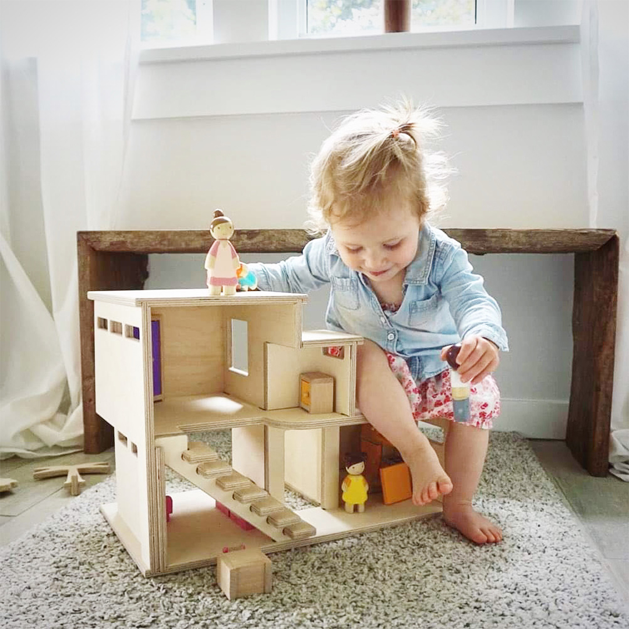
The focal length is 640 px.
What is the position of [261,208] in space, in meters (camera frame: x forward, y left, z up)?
(1.46, 0.12, 0.24)

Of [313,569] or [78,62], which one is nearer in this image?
[313,569]

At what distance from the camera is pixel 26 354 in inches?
56.5

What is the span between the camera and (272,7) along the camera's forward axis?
1.50m

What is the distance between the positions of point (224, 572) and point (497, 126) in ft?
3.55

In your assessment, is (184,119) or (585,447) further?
(184,119)

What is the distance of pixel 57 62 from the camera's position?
1378 millimetres

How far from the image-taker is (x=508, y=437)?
1.39m

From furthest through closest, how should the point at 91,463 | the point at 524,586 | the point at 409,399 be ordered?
the point at 91,463 → the point at 409,399 → the point at 524,586

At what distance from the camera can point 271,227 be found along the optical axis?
57.6 inches

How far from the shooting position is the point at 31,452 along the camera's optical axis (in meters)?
1.30

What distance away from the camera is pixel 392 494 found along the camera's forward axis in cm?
101

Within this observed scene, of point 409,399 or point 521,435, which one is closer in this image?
point 409,399

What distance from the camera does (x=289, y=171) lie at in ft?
4.73

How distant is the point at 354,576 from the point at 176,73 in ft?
3.85

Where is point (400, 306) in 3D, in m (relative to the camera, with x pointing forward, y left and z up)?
(1.01, -0.14, 0.01)

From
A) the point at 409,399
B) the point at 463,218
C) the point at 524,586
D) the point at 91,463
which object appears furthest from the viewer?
the point at 463,218

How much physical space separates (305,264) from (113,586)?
577mm

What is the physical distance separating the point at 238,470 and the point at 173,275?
2.18ft

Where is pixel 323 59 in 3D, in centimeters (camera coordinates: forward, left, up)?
(142, -2, 57)

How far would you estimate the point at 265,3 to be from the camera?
58.2 inches

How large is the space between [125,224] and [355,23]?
0.74 meters

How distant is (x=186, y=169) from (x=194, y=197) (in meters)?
0.07
